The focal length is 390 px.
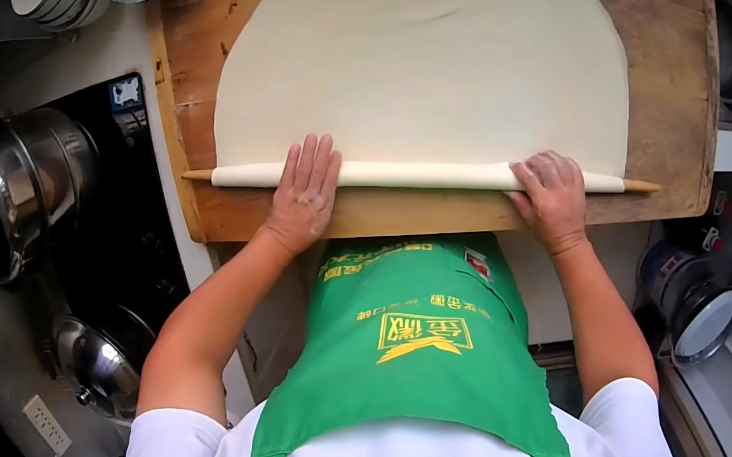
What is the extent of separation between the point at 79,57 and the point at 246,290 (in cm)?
61.1

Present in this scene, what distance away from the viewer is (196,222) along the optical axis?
649 millimetres

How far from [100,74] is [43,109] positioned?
195 mm

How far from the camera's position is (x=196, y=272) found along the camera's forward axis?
0.739 metres

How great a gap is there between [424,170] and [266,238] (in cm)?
24.2

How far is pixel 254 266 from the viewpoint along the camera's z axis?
497 mm

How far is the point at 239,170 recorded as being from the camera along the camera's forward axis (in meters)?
0.560

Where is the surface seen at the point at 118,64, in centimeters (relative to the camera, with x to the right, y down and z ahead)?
(-46.9, -31.3, 59.2)

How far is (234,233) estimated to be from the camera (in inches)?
25.57

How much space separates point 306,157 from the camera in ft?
1.704

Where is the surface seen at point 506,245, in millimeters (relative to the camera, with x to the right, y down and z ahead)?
(628, 77, 1675)

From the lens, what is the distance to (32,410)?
0.655 m

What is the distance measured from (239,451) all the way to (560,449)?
0.236 m

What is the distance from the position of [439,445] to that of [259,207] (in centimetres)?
47.7

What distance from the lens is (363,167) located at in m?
0.551

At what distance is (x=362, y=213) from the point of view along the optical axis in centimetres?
59.1

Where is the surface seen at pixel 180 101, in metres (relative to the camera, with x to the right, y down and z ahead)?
(-0.297, -0.205, 0.560)

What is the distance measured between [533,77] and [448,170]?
188 millimetres
